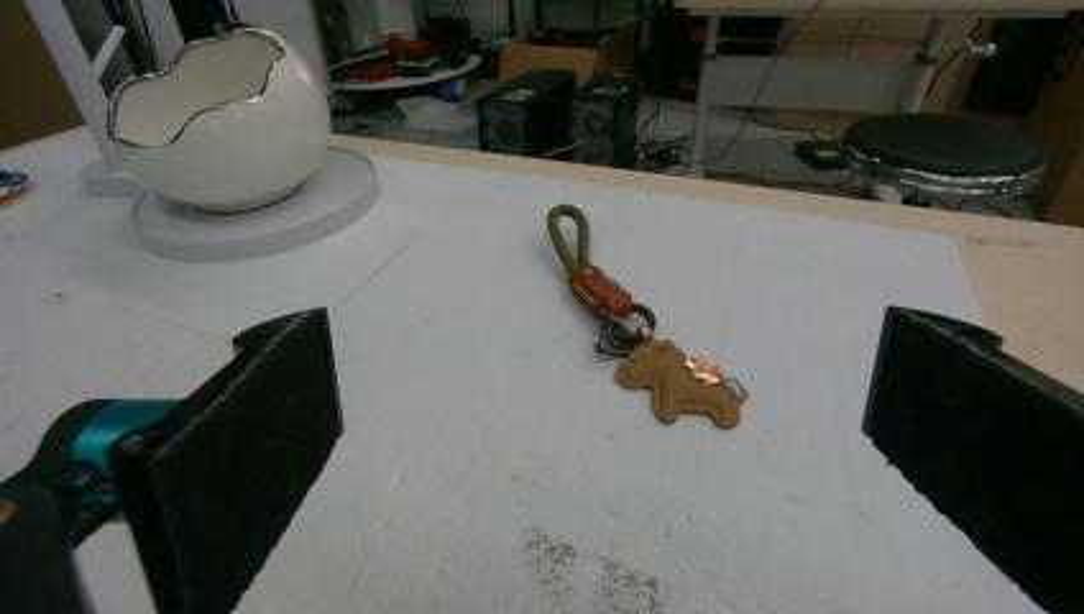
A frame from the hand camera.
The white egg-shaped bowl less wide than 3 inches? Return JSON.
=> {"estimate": false}
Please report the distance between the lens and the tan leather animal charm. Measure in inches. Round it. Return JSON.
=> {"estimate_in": 11}
